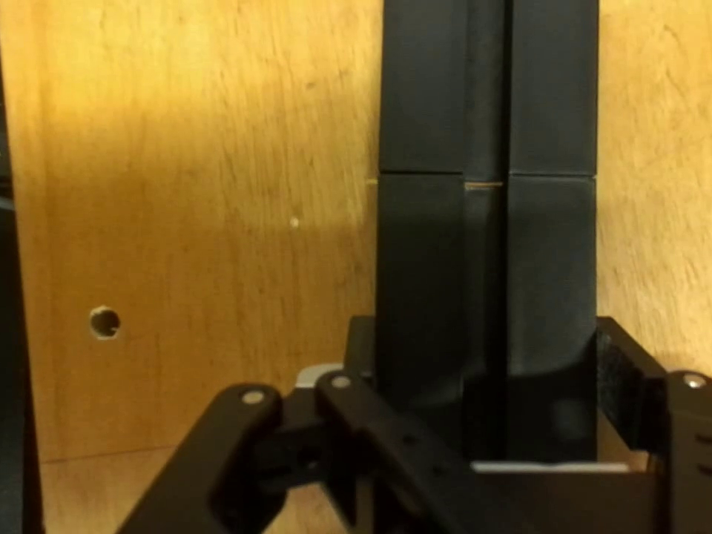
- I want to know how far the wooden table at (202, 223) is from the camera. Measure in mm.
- 176 mm
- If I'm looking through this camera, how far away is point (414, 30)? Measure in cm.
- 14.6 cm
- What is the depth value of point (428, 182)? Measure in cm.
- 14.1 cm
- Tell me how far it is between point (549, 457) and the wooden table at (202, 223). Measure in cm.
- 12.4 cm
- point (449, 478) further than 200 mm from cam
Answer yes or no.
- no
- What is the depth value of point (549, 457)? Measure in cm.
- 14.0 cm
